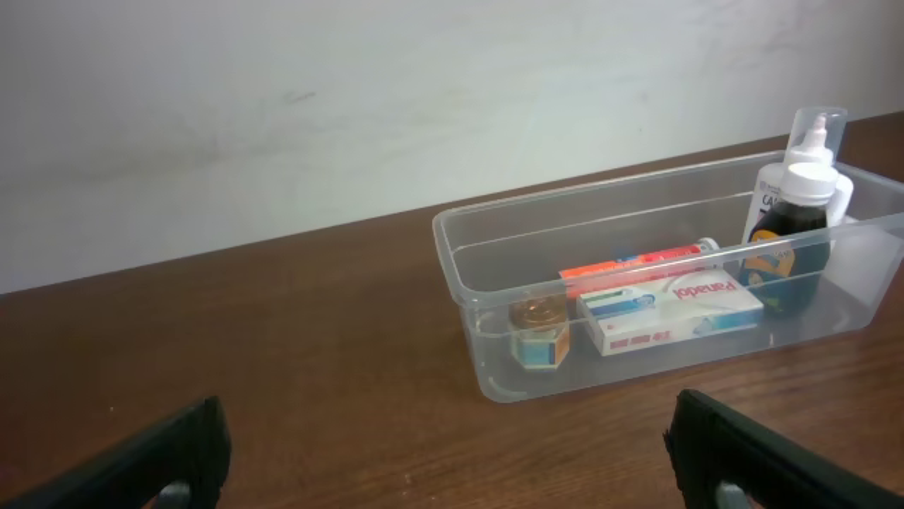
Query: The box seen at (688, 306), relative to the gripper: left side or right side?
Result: Right.
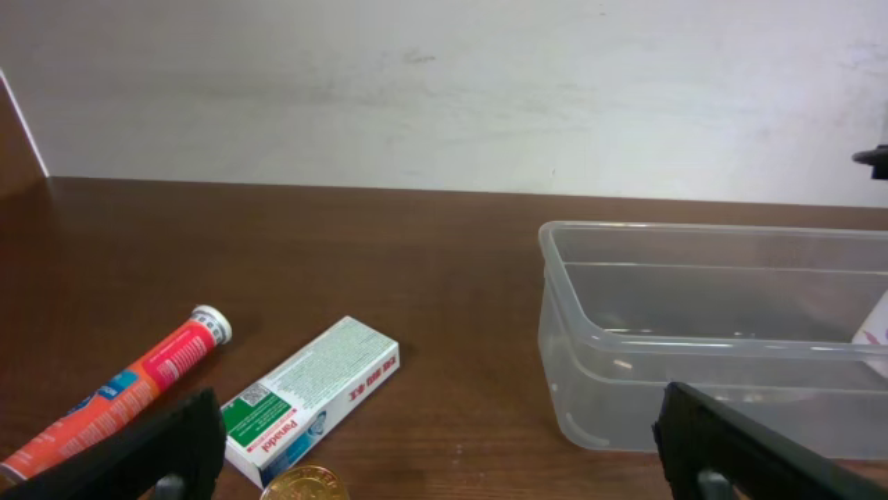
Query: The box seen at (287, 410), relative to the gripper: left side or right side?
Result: Left.
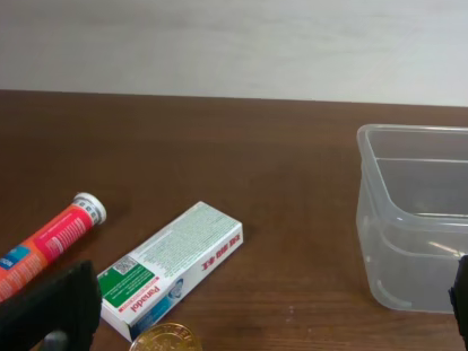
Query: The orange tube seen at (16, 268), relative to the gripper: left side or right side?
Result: Left.
